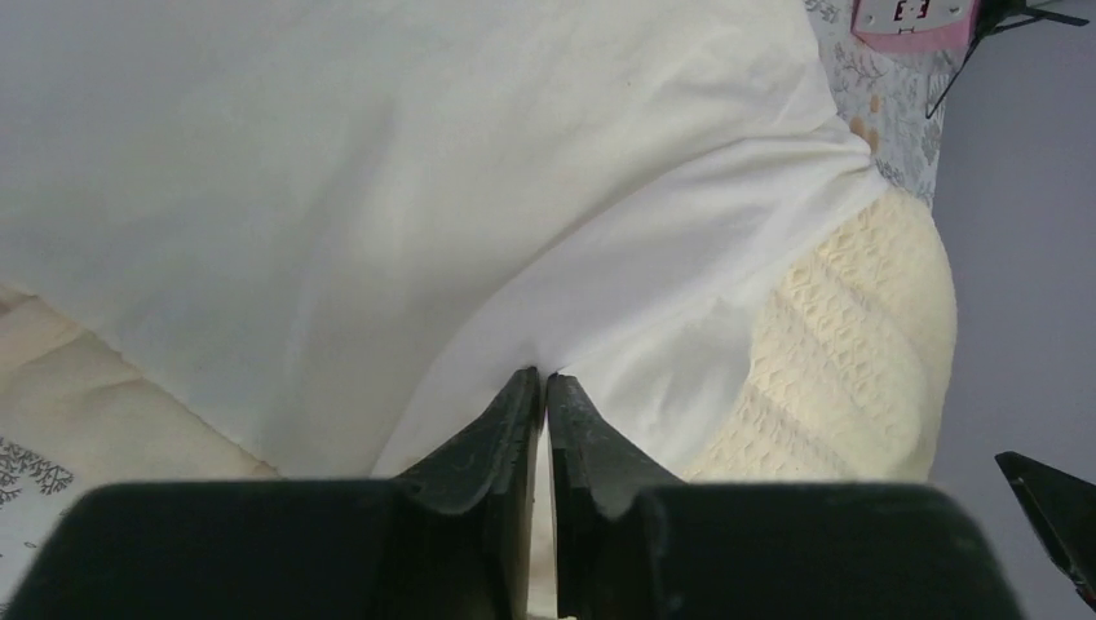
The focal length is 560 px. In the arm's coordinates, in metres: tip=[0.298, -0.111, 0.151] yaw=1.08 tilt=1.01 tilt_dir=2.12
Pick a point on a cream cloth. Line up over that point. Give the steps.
Cream cloth: at (387, 195)
Where the gripper would land: (398, 352)
Offset right in the image ≈ -0.001 m
Offset up in the image ≈ 0.063 m
Image right, in the arm's axes = (cos(yaw), sin(yaw)) = (cos(1.08), sin(1.08)) = (0.471, 0.882)
Image up, in the arm's axes = (-sin(yaw), cos(yaw)) = (-0.882, 0.471)
Move = offset right * image right + offset up * image up = -0.001 * (0.471, 0.882) + 0.063 * (-0.882, 0.471) = (-0.056, 0.029) m
New position = tip + move = (0.298, -0.111) + (-0.056, 0.029) = (0.242, -0.082) m
Length of the move = sqrt((-0.056)^2 + 0.029^2) = 0.063 m
Already lined up (within 0.02 m)? 0.063 >= 0.02, so no
